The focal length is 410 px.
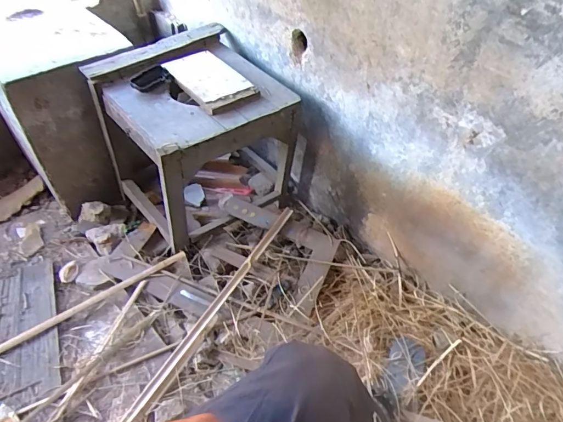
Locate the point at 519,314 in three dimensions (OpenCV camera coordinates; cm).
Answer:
(58.3, 25.3, 100.5)

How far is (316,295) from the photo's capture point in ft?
3.877

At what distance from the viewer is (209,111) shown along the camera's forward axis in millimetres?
1055

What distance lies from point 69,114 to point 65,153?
0.138m

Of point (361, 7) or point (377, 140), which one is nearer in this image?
point (361, 7)

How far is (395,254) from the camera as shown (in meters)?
1.239

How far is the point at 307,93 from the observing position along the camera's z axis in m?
1.165

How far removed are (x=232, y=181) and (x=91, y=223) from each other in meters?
0.492

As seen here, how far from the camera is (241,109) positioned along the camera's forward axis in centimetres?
106.3

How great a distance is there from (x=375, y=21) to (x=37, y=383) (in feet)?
3.745

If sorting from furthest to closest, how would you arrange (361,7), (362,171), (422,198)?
1. (362,171)
2. (422,198)
3. (361,7)

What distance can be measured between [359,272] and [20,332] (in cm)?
92.8

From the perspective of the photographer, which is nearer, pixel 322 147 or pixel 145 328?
pixel 145 328

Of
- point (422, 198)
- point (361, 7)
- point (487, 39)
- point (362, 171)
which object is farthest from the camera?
point (362, 171)

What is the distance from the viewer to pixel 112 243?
4.044ft

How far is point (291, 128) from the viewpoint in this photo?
1.190 metres

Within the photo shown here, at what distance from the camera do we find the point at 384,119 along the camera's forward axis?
1.010m

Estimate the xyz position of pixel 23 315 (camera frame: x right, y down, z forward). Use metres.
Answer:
(-0.684, 0.277, 1.089)

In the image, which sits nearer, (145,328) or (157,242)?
(145,328)

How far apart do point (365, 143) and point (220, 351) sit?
2.180ft

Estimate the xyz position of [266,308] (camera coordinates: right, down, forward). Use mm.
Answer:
(-42, 269, 1134)

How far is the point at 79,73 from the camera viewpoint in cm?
108.6

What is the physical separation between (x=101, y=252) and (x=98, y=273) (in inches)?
3.09
